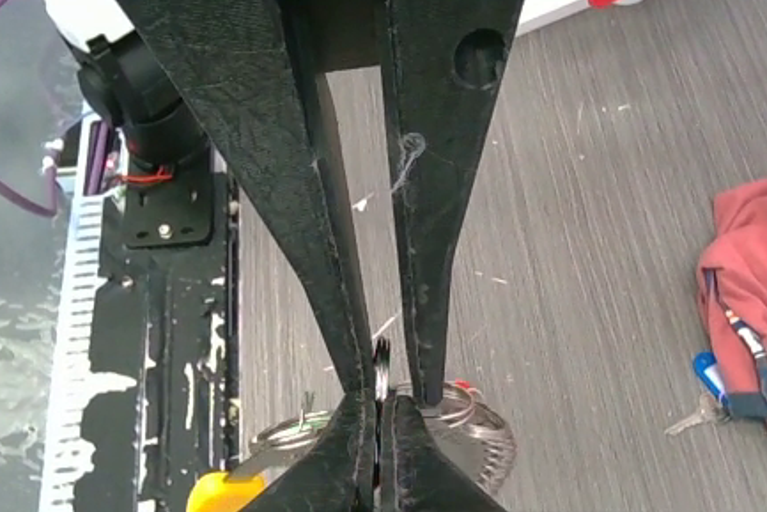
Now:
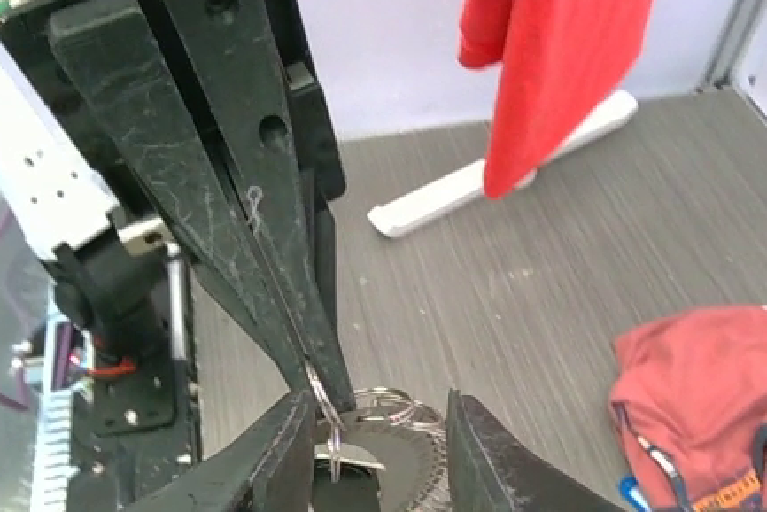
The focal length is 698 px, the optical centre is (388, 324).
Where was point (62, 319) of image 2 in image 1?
[96, 118]
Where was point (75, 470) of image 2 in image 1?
[104, 281]
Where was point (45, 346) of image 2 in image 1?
[79, 146]
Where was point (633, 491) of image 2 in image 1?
[709, 370]
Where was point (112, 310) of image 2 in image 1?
[143, 110]
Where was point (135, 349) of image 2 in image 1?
[172, 157]
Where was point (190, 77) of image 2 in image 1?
moved
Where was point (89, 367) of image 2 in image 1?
[123, 173]
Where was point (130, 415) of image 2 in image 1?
[163, 229]
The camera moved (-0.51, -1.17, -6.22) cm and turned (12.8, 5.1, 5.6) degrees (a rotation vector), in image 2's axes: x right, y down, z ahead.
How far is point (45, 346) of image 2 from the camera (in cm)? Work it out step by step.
In image 1: (79, 146)
Lens distortion: small
Corrected for the turn = (79, 146) rotated by (-12.8, -5.1, -5.6) degrees = (2, 335)
Parallax in x = 2 - 45 = -43 px
Pixels from centre = 2 - 388 = -386 px
Depth = (focal length * move right - pixels from centre * move ahead) / parallax = (698 * (-0.51) - (-386) * (-6.22)) / (-43) = (-355.98 - 2400.92) / (-43) = -2756.9 / (-43) = 64.1 cm
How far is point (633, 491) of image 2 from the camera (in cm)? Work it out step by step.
In image 1: (709, 370)
Lens distortion: small
Corrected for the turn = (709, 370) rotated by (-12.8, -5.1, -5.6) degrees = (657, 498)
Parallax in x = 657 - 633 = 24 px
Pixels from centre = 657 - 388 = 269 px
Depth = (focal length * move right - pixels from centre * move ahead) / parallax = (698 * (-0.51) - 269 * (-6.22)) / 24 = (-355.98 - (-1673.18)) / 24 = 1317.2 / 24 = 54.9 cm
